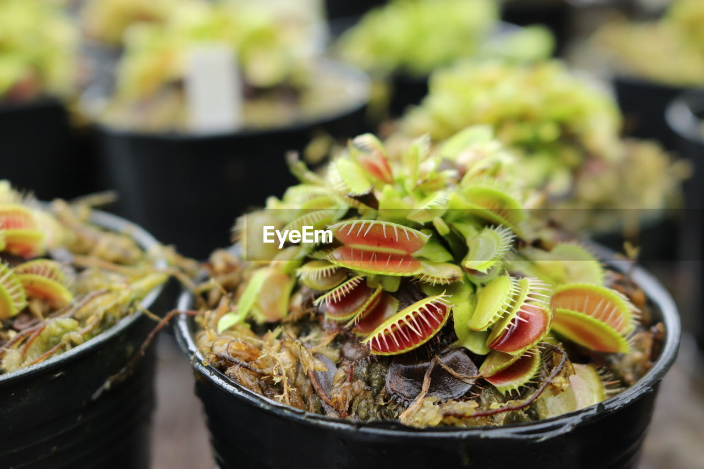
i need the depth for the potted plant at (565,147)
A rough figure will do.
14 in

Which one is more in the foreground, the pot rim at (482,431) or the surface at (339,127)?
the pot rim at (482,431)

Estimate how far from the lens the blurred black pot in background at (210,172) is. A rough figure will do.
14 in

For this image, determine the depth of the white label tag. A rough figure will do.
14 in

